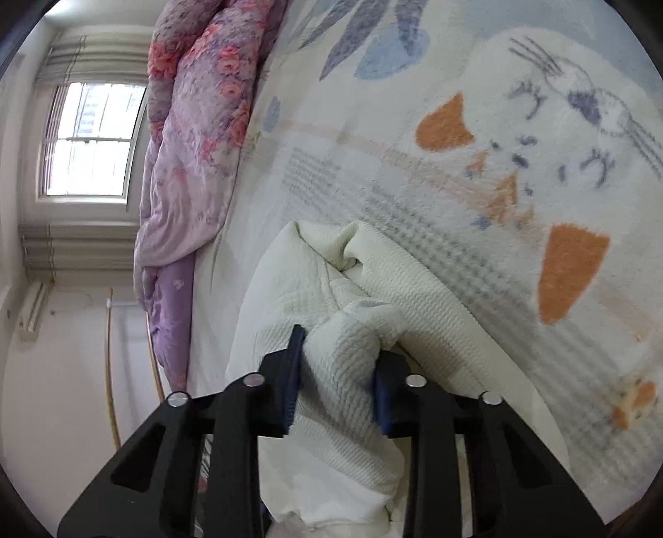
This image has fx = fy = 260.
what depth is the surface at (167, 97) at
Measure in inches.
Approximately 20.1in.
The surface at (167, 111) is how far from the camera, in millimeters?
Looks like 558mm.
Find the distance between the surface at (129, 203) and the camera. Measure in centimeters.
It's 233.9cm away.
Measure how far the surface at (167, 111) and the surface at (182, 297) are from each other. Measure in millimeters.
Straight line: 617mm.
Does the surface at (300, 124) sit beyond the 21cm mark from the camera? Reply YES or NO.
YES.
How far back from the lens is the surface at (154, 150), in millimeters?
Its depth is about 717mm.
